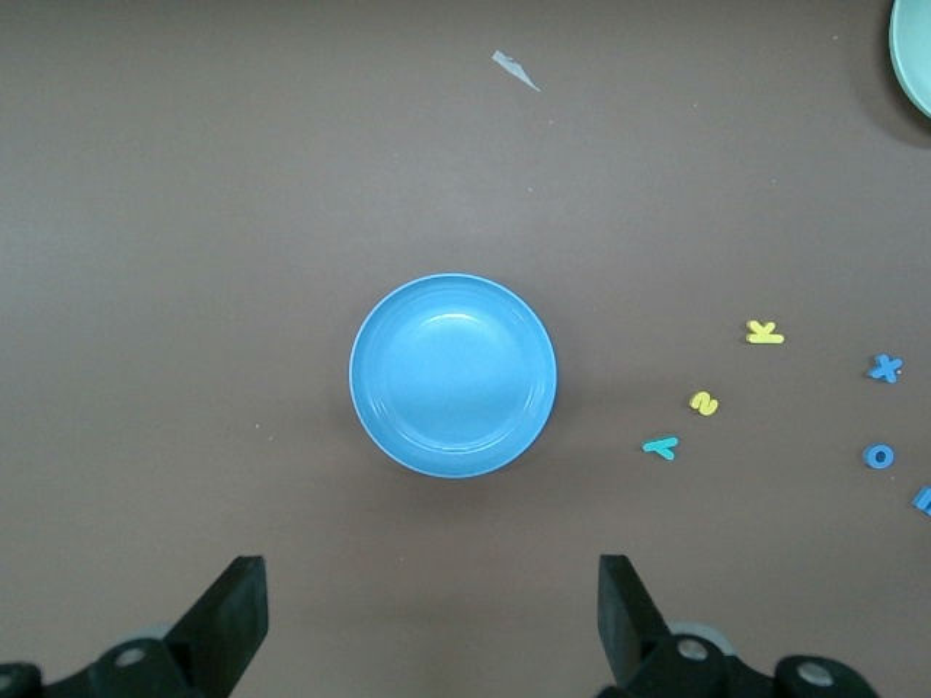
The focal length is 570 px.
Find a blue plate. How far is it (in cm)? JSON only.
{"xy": [451, 377], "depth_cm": 55.6}
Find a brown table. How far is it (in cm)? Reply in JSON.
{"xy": [173, 217], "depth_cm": 55.0}
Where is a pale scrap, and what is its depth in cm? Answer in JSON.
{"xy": [514, 69], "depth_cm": 52.5}
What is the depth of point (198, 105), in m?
0.536
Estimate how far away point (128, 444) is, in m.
0.581
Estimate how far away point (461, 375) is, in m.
0.556
